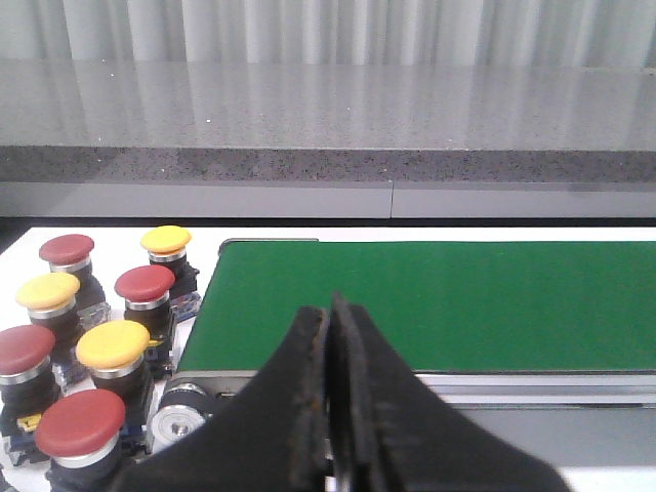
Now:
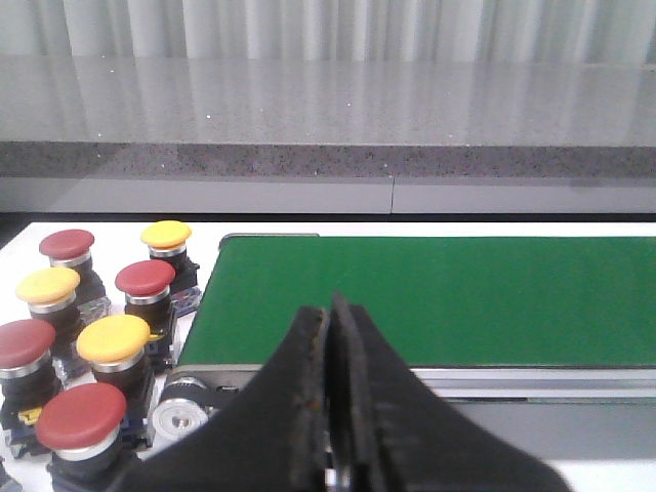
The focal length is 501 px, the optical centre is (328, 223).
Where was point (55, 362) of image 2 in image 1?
[55, 368]
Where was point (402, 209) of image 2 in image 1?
[401, 214]
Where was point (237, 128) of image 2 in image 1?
[237, 132]
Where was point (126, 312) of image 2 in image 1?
[126, 317]
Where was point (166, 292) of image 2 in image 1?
[166, 298]
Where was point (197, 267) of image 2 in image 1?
[196, 272]
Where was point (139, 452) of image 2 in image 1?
[138, 459]
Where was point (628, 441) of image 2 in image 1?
[629, 446]
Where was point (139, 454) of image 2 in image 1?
[138, 460]
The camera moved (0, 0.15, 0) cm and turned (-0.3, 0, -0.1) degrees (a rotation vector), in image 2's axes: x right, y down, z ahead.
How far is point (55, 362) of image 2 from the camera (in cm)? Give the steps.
In image 1: (55, 368)
Lens distortion: small
With the camera's turn undone = (55, 368) rotated by (0.3, 0, 0.1) degrees = (55, 365)
Disparity in y = 365 - 362 = 3 px, too small to triangulate
Estimated depth ≈ 34.1 cm
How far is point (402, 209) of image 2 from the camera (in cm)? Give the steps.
In image 1: (401, 214)
Lens distortion: small
With the camera's turn undone = (401, 214) rotated by (0.3, 0, 0.1) degrees = (401, 212)
Disparity in y = 212 - 209 = 3 px, too small to triangulate
Estimated depth ≈ 59.0 cm
